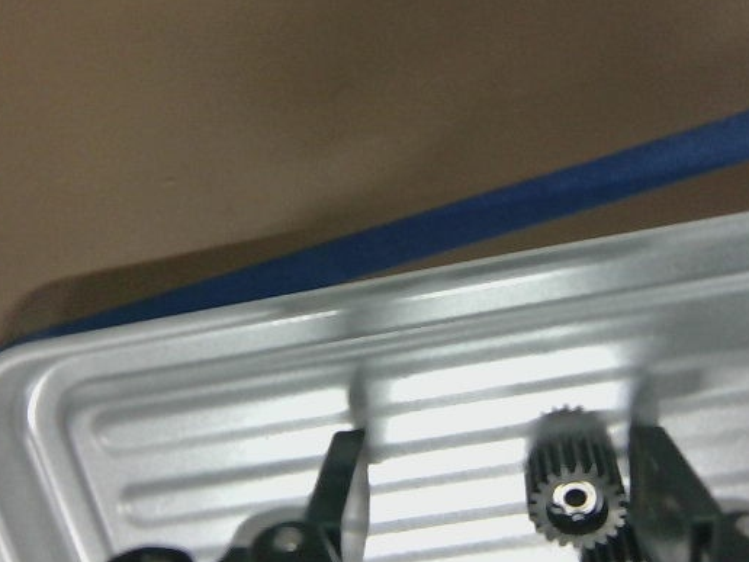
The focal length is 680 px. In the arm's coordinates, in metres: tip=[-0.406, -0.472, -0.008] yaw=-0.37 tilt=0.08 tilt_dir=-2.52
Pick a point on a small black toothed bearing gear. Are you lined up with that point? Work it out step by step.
Small black toothed bearing gear: pixel (578, 506)
Spot straight below the gripper: (496, 462)
Gap right in the image ≈ 0.018 m
Gap up in the image ≈ -0.005 m
Image right, in the arm's axes = (cos(yaw), sin(yaw)) = (cos(-0.37), sin(-0.37)) = (0.932, -0.362)
Image up, in the arm's axes = (-sin(yaw), cos(yaw)) = (0.362, 0.932)
Move = gap right × image right + gap up × image up = 0.018 × (0.932, -0.362) + (-0.005) × (0.362, 0.932) = (0.015, -0.011) m
New position = tip + move = (-0.406, -0.472) + (0.015, -0.011) = (-0.391, -0.483) m
Length of the move = √(0.015² + (-0.011)²) = 0.019 m
Lined up (within 0.02 m)? 0.019 < 0.02, so yes
